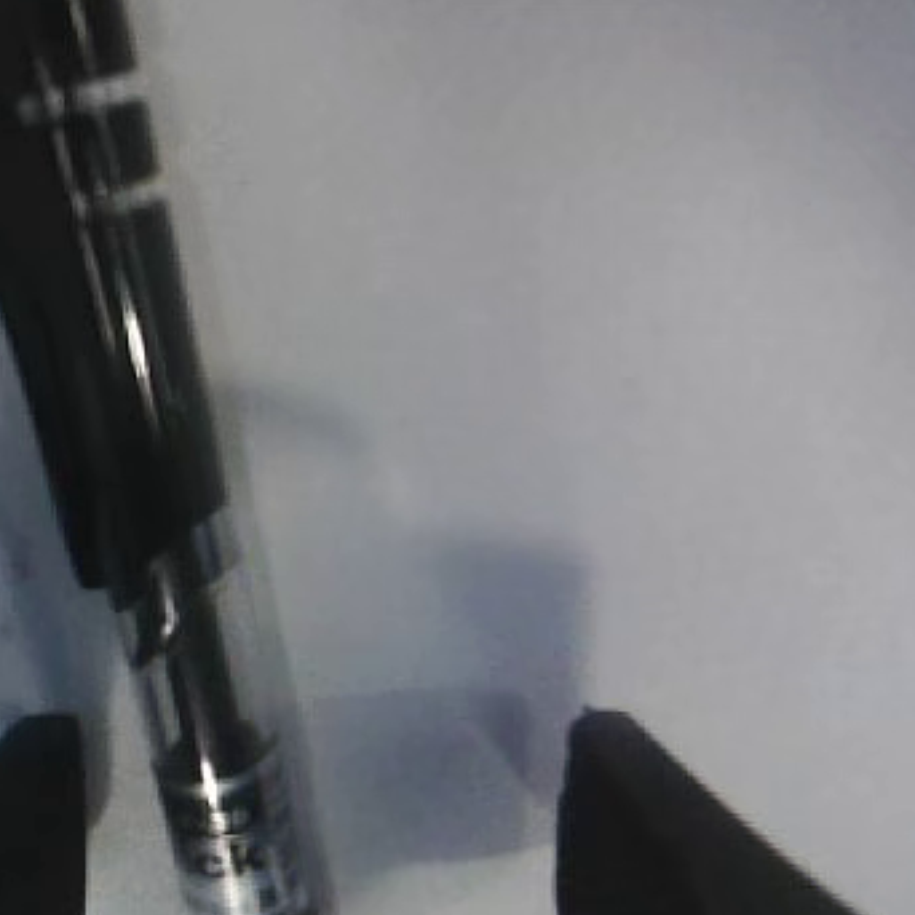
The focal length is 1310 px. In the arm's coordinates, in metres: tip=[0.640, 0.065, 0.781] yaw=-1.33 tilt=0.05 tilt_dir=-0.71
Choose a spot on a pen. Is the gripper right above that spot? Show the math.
Pen: at (38, 119)
Going straight down, the gripper lands at: (321, 810)
Error right in the image ≈ -0.021 m
Error up in the image ≈ 0.062 m
Image right, in the arm's axes = (cos(yaw), sin(yaw)) = (cos(-1.33), sin(-1.33)) = (0.238, -0.971)
Image up, in the arm's axes = (-sin(yaw), cos(yaw)) = (0.971, 0.238)
Move = error right · image right + error up · image up = -0.021 · (0.238, -0.971) + 0.062 · (0.971, 0.238) = (0.055, 0.035) m
New position = tip + move = (0.640, 0.065) + (0.055, 0.035) = (0.695, 0.100) m
Distance to move = √(0.055² + 0.035²) = 0.065 m
Lined up (within 0.02 m)? 0.065 ≥ 0.02, so no
